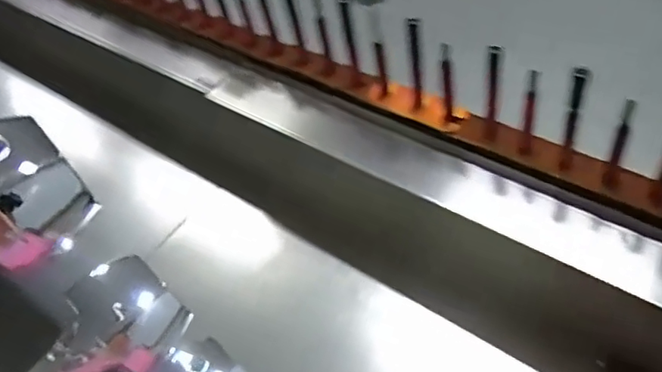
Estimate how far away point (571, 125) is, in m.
0.59
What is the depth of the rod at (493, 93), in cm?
64.1
